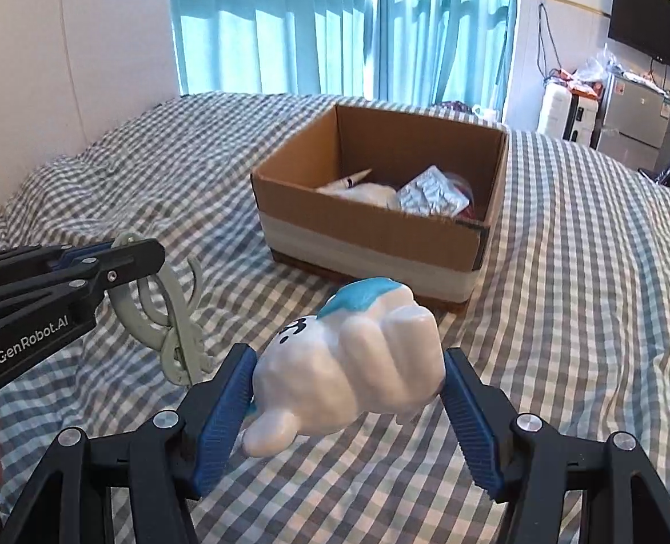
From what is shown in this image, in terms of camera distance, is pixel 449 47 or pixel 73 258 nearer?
pixel 73 258

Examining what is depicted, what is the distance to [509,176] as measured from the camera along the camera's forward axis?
1.467ft

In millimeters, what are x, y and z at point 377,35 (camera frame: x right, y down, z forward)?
(260, -1507, 1880)

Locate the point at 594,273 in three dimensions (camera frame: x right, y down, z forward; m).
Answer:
(0.277, 0.004, 0.303)

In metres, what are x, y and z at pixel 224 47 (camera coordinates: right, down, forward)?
(-0.390, -0.772, 1.003)

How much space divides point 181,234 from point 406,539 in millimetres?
384

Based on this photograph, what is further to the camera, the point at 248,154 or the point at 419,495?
the point at 248,154

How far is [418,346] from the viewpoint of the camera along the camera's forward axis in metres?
0.096

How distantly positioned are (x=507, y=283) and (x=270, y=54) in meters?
1.305

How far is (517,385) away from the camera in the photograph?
0.748 ft

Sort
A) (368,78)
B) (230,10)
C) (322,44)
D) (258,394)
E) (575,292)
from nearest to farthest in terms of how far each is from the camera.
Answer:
1. (258,394)
2. (575,292)
3. (230,10)
4. (322,44)
5. (368,78)

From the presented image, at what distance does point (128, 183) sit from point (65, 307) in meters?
0.525

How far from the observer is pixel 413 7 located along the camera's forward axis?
171.4 cm

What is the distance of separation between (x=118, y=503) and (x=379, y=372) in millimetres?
220

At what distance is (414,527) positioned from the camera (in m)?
0.163

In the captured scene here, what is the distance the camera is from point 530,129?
181.0cm

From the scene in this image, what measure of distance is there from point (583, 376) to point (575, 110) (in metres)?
1.677

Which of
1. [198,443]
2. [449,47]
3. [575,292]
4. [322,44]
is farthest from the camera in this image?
[449,47]

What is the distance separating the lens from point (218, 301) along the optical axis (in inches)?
13.46

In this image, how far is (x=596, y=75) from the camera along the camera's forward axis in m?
1.240

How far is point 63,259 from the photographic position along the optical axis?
138 millimetres

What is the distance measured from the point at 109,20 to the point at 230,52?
0.561 meters

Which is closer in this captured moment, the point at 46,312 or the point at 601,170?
the point at 46,312
